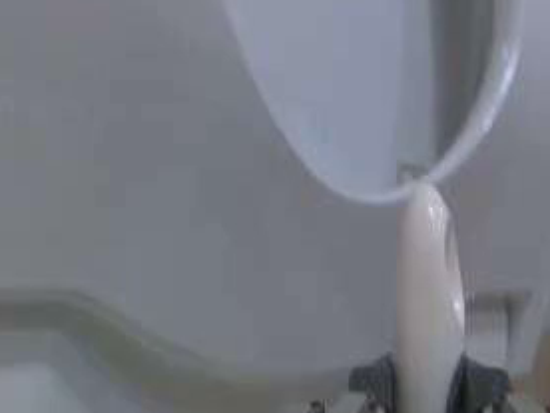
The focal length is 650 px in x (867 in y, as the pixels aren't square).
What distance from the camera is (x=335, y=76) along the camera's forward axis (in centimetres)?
33.9

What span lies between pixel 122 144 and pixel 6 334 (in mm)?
57

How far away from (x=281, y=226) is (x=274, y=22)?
0.307ft

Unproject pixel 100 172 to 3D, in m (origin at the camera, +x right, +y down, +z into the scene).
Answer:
(-0.053, -0.008, 0.216)

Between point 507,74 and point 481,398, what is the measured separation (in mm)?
184

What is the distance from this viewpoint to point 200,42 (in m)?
0.221

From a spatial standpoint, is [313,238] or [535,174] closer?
[313,238]

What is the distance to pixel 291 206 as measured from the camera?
0.833 feet

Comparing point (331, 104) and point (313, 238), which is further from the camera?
point (331, 104)

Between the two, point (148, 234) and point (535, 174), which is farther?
point (535, 174)

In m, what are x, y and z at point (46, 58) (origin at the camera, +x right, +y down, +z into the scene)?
(-0.064, -0.032, 0.199)

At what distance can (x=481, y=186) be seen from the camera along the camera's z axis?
1.052 ft

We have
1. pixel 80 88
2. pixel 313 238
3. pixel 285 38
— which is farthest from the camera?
pixel 285 38

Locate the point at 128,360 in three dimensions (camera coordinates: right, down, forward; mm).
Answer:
(-52, 42, 252)

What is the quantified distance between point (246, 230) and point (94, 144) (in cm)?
6.1

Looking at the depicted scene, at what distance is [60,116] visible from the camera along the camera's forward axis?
20.5 cm

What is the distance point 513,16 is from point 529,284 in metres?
0.124

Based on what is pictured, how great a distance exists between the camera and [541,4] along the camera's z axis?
33.8 centimetres

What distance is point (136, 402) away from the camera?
10.15 inches

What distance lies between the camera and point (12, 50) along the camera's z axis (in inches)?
7.66

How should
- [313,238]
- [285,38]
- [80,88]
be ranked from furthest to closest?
1. [285,38]
2. [313,238]
3. [80,88]

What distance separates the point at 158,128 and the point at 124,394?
8.0 centimetres

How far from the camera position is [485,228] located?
1.086 feet
